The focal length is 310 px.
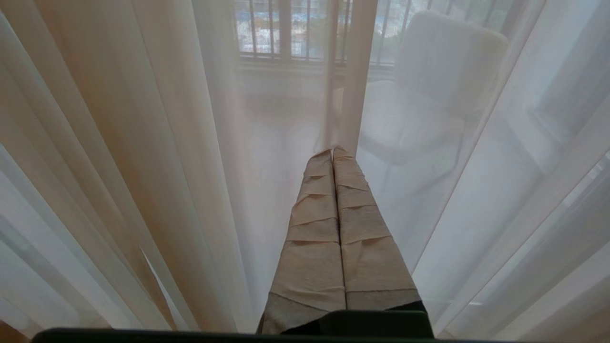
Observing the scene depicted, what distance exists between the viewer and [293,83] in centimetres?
33.8

